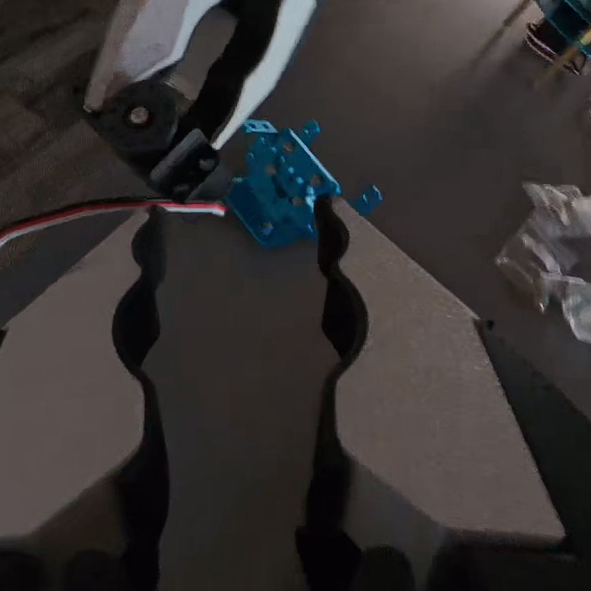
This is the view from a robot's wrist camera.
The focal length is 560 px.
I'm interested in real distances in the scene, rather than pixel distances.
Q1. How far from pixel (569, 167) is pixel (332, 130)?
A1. 8.1 inches

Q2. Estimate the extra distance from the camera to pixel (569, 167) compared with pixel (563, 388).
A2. 4.5 inches

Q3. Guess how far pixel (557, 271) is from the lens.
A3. 14.3 inches

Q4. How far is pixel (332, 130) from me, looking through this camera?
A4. 13.1 inches

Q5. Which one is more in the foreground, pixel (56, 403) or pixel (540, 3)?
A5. Pixel (56, 403)

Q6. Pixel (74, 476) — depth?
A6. 2.7 inches

